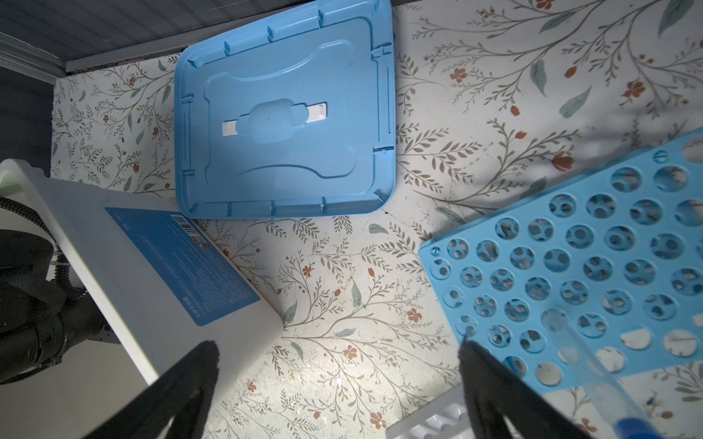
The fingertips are 19.9 cm off the tabletop.
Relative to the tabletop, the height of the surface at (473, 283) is 5.4 cm.
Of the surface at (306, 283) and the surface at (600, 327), the surface at (600, 327) is higher.
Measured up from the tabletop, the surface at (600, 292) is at 5.8 cm.
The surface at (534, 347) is 5.6 cm above the tabletop.
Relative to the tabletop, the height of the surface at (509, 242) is 5.7 cm.
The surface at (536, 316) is 5.7 cm above the tabletop.
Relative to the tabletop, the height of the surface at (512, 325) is 5.7 cm.
